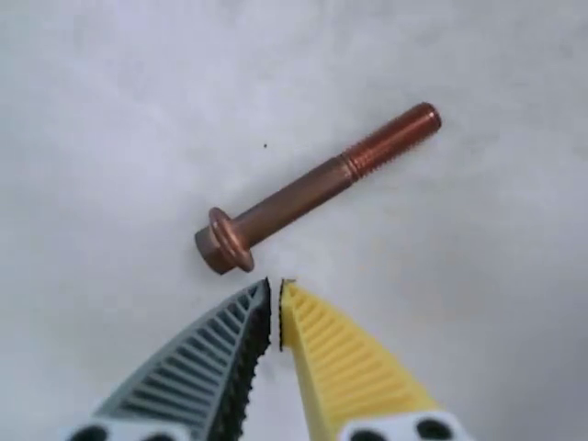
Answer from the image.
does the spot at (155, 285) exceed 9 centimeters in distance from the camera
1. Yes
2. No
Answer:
1
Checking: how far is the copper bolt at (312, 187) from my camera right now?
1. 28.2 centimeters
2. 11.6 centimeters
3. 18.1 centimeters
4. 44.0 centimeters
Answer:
2
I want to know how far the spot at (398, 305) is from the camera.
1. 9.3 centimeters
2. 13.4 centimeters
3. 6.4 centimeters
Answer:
2
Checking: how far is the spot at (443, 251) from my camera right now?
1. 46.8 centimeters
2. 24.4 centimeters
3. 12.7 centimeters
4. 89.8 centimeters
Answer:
3
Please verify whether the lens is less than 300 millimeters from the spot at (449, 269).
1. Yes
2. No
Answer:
1
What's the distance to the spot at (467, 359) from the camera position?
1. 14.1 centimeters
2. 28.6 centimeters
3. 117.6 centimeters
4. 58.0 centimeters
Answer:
1
